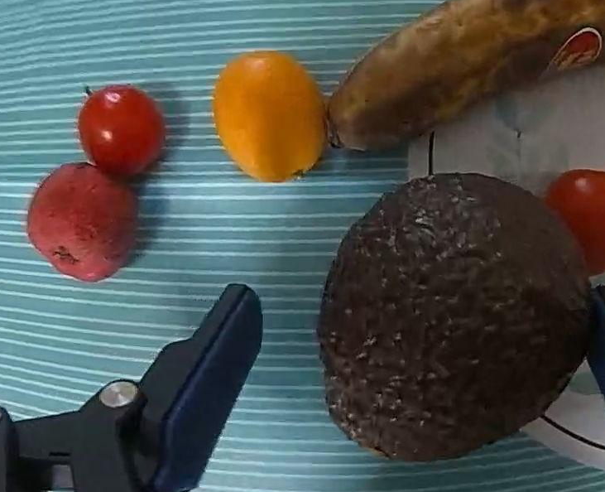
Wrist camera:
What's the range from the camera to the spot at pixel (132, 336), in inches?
6.0
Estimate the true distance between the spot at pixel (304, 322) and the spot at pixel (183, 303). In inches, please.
1.5
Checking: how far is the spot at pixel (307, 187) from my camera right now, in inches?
5.9
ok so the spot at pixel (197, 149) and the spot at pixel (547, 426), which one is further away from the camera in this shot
spot at pixel (197, 149)
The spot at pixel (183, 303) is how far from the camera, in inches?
6.0
